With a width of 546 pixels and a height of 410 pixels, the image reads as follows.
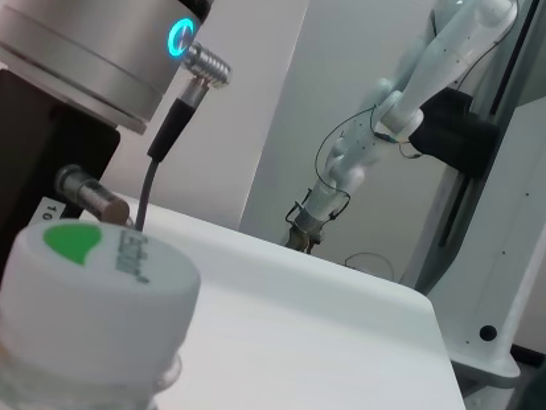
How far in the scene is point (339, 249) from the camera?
261.5cm

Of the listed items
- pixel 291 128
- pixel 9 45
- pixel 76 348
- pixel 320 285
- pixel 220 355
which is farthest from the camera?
pixel 291 128

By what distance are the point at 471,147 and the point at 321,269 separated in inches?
54.52

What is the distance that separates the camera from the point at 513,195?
2021mm

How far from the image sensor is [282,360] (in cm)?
54.5

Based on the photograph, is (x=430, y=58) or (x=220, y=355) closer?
(x=220, y=355)

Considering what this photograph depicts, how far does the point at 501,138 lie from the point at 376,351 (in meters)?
1.514

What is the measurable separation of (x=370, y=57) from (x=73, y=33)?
236.5 centimetres

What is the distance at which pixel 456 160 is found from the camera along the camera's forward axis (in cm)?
206.6

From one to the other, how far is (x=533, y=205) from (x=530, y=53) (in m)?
0.374

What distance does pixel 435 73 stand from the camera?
6.214 feet

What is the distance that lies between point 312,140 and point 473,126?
72.6 centimetres

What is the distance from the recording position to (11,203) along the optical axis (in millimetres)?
286

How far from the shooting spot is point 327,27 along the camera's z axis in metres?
2.570

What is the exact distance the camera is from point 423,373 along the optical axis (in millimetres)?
598

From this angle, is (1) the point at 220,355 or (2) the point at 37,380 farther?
(1) the point at 220,355

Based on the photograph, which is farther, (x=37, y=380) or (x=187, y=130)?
(x=187, y=130)

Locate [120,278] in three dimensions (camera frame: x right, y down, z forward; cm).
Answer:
(-2.4, 1.2, 13.0)

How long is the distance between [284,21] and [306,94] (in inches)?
71.91

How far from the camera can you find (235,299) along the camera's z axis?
0.623 meters

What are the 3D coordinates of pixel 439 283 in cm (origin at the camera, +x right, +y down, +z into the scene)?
(43.8, 20.7, 211.2)

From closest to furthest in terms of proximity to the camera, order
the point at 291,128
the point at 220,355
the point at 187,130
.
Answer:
the point at 220,355 → the point at 187,130 → the point at 291,128

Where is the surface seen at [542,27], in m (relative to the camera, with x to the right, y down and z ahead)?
(0.644, -0.426, 1.932)
